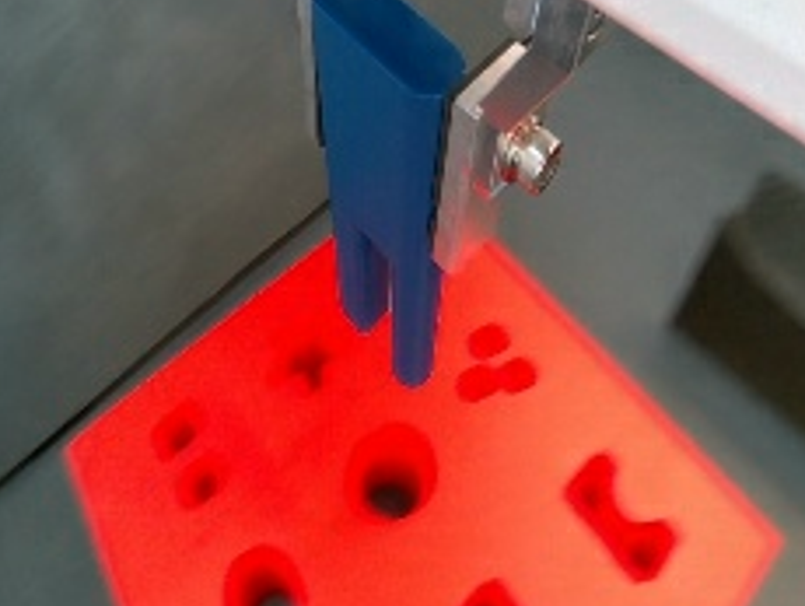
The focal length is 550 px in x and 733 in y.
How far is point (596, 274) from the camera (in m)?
0.365
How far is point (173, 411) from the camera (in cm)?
27.4
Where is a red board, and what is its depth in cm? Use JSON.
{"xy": [516, 537], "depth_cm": 23.5}
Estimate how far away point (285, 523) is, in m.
0.242
